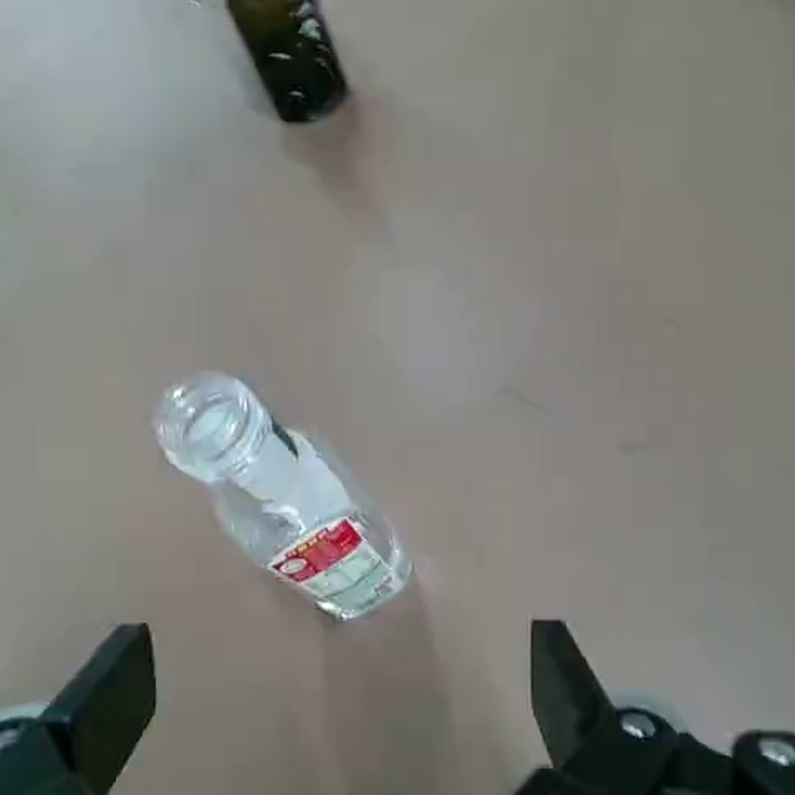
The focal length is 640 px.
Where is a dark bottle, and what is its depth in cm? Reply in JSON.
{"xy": [284, 32], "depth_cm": 61.6}
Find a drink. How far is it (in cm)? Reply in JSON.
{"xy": [293, 509], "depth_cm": 28.5}
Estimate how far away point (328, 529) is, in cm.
29.7
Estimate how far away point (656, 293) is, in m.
0.452
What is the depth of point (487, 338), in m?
0.474
